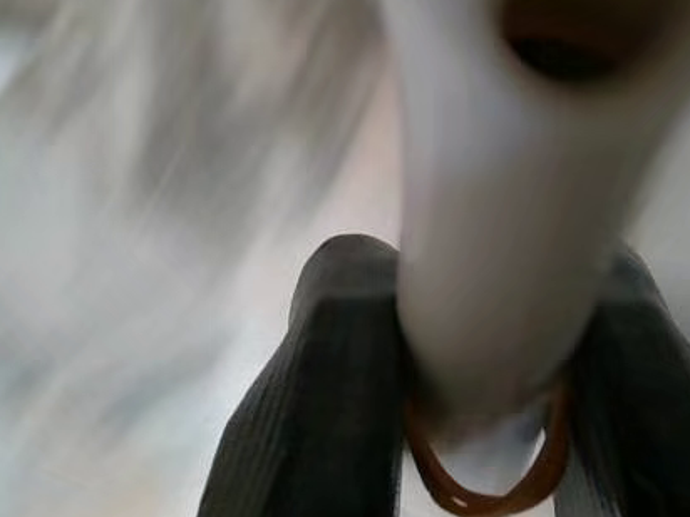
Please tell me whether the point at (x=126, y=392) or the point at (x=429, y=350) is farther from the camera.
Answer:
Looks like the point at (x=126, y=392).
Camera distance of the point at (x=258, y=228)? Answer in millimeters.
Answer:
The depth is 678 millimetres.
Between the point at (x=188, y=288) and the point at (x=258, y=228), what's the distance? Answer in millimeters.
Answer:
~94 millimetres
